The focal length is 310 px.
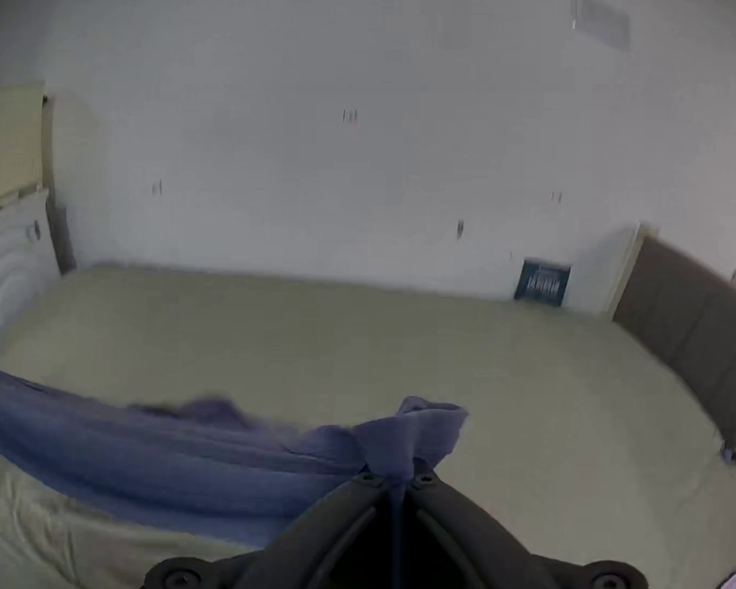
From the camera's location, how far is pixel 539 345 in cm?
60.5

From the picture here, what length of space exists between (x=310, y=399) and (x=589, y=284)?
3.129 feet

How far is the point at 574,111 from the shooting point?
2.069 feet

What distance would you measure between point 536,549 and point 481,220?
0.785m

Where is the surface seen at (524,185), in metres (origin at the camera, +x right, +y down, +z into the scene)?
(0.427, -0.318, 0.752)

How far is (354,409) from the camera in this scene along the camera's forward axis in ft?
1.371

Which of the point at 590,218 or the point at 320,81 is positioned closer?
the point at 320,81

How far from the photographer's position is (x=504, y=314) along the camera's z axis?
28.99 inches

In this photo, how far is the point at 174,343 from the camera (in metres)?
0.516

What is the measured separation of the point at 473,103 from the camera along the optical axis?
67.4 centimetres

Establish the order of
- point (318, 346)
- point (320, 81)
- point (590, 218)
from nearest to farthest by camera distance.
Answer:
point (318, 346), point (320, 81), point (590, 218)

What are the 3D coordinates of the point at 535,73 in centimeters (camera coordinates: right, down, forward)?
(42.0, -61.3, 60.4)

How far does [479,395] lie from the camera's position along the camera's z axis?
0.455m

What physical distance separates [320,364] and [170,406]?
0.839 ft

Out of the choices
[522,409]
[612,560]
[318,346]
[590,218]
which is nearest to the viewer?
[612,560]

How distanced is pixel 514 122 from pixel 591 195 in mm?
326

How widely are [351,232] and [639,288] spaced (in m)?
0.891

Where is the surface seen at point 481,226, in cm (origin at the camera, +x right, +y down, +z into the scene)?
(31.8, -19.9, 82.2)

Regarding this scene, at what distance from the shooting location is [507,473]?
0.320 meters

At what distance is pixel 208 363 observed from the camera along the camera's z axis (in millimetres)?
478

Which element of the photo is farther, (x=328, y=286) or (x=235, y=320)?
(x=328, y=286)

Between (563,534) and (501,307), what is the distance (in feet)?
2.004
